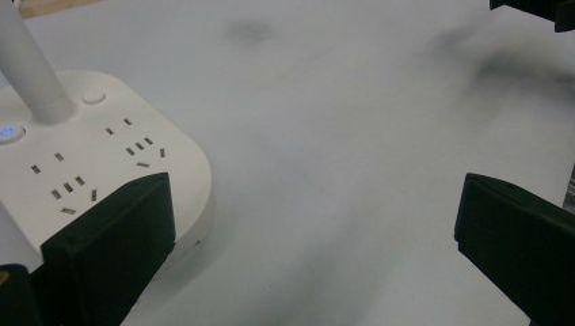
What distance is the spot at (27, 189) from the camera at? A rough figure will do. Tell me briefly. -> The depth at the spot at (27, 189) is 16 cm.
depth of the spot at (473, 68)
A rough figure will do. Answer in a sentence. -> The distance between the lens and the spot at (473, 68) is 35 cm.
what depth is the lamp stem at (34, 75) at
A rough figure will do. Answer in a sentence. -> Seen from the camera, the lamp stem at (34, 75) lies at a depth of 16 cm.
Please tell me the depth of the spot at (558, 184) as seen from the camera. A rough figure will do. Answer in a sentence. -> The range from the camera to the spot at (558, 184) is 25 cm.
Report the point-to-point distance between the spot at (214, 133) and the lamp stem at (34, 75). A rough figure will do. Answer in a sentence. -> The lamp stem at (34, 75) lies at a distance from the spot at (214, 133) of about 12 cm.
